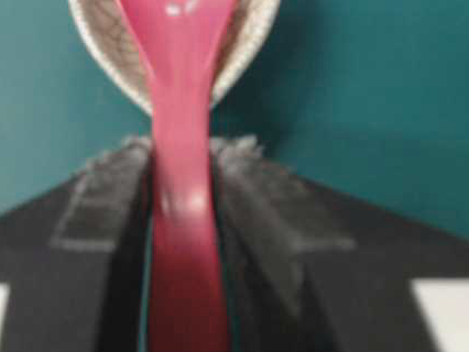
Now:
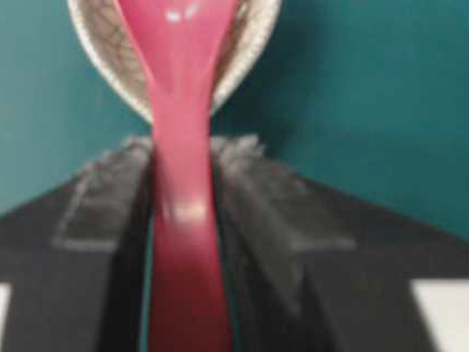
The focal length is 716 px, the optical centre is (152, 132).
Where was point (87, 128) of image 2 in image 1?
[87, 122]
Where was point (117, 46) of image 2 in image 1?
[117, 39]
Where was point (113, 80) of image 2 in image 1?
[114, 73]
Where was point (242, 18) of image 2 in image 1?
[243, 9]
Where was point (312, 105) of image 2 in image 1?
[313, 97]
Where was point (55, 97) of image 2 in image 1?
[55, 91]
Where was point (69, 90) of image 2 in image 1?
[69, 84]
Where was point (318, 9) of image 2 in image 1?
[320, 0]
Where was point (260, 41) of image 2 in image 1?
[261, 32]
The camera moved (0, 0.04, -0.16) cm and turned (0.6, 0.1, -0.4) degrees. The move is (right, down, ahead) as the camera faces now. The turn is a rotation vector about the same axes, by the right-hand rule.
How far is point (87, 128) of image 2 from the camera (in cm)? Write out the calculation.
Same point in image 1: (87, 122)
Lens distortion: small
Corrected for the turn = (87, 122) rotated by (-0.6, -0.1, 0.4) degrees = (86, 129)
Shift in x = 86 - 87 = -1 px, too small to triangulate
Depth ~ 21.2 cm
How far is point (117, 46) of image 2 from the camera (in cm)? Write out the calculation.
Same point in image 1: (117, 39)
Lens distortion: small
Corrected for the turn = (117, 39) rotated by (-0.6, -0.1, 0.4) degrees = (116, 46)
Shift in x = 116 - 117 = -1 px, too small to triangulate
Depth ~ 20.9 cm
